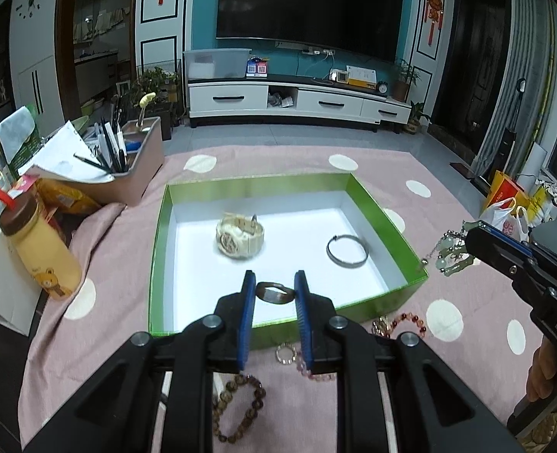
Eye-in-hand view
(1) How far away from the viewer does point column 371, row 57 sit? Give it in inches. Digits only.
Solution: 65.5
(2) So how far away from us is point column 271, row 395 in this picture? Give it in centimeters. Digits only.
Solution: 18.6
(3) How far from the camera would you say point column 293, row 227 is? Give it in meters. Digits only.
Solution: 0.354
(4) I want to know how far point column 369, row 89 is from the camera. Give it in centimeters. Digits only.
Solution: 182.8
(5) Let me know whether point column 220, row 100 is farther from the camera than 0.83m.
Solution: yes
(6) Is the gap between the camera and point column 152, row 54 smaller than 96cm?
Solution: no
